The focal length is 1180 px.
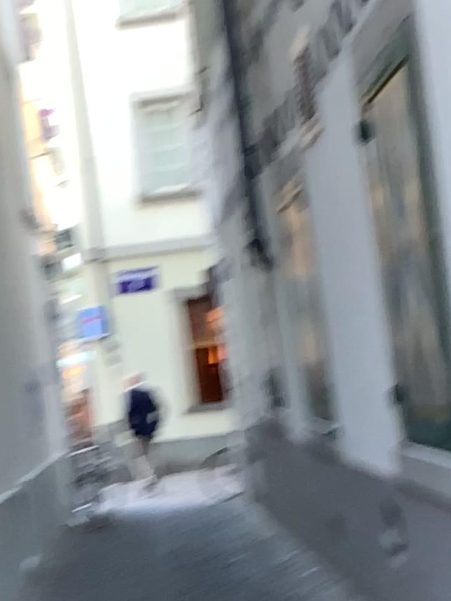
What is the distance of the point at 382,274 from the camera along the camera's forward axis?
475cm

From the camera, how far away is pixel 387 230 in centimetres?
461

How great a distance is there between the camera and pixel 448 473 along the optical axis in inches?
164

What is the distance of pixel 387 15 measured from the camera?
4.37 meters
